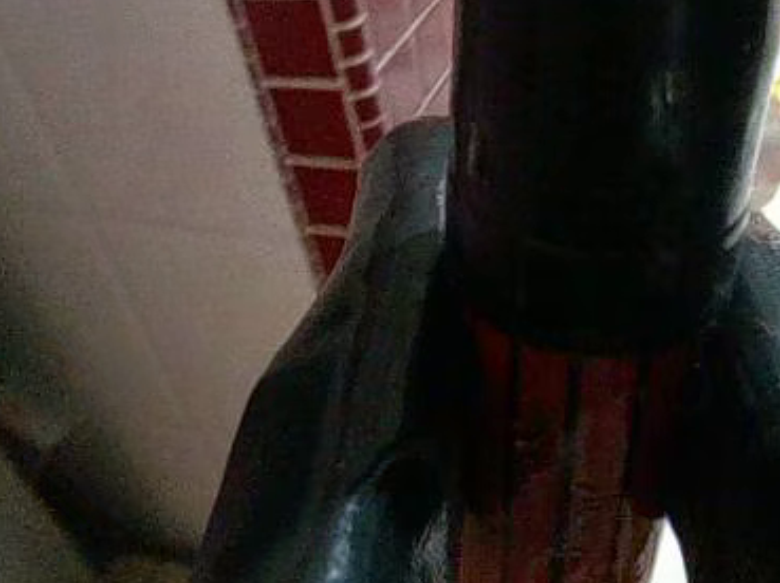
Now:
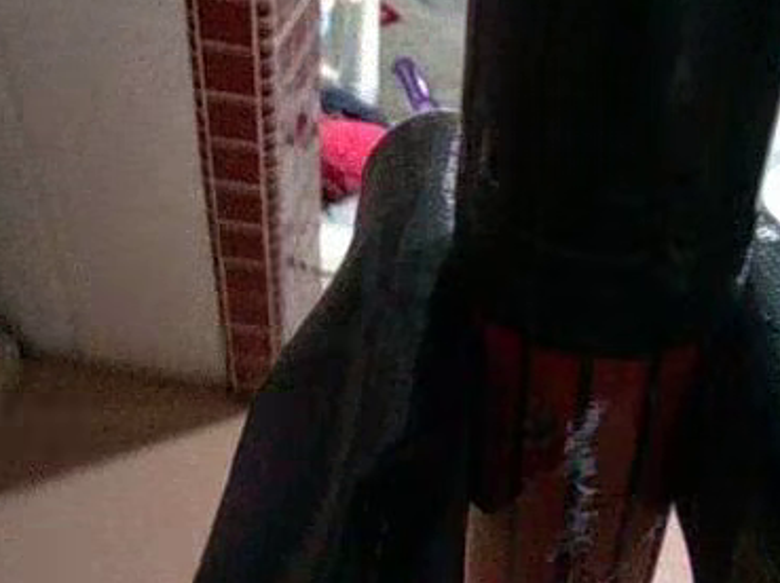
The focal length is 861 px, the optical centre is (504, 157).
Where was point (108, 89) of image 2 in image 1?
[243, 332]
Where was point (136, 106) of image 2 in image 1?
[275, 350]
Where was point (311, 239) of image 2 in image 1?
hidden
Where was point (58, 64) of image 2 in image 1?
[185, 306]
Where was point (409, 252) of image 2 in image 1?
on the gripper
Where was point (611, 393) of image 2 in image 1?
on the gripper
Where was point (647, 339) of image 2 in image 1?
on the gripper
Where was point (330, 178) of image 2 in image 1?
hidden
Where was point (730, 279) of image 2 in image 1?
on the gripper
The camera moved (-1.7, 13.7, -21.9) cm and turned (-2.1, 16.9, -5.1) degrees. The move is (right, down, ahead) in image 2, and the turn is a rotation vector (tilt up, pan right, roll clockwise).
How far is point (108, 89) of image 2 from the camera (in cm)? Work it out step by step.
Match in image 1: (243, 332)
Lens distortion: small
With the camera's turn undone = (243, 332) rotated by (2.1, -16.9, 5.1) degrees = (-85, 284)
Disparity in y = 284 - 89 = 195 px
Pixels from centre = 284 - 157 = 127 px
Depth = (focal length * move down - pixels from centre * move ahead) / disparity = (861 * 13.7 - 127 * (-21.9)) / 195 = (11795.7 - (-2781.3)) / 195 = 14577 / 195 = 74.8 cm
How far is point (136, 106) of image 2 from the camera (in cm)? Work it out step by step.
Match in image 1: (275, 350)
Lens distortion: small
With the camera's turn undone = (275, 350) rotated by (2.1, -16.9, 5.1) degrees = (-44, 305)
Disparity in y = 305 - 106 = 199 px
Pixels from centre = 305 - 157 = 148 px
Depth = (focal length * move down - pixels from centre * move ahead) / disparity = (861 * 13.7 - 148 * (-21.9)) / 199 = (11795.7 - (-3241.2)) / 199 = 15036.9 / 199 = 75.6 cm
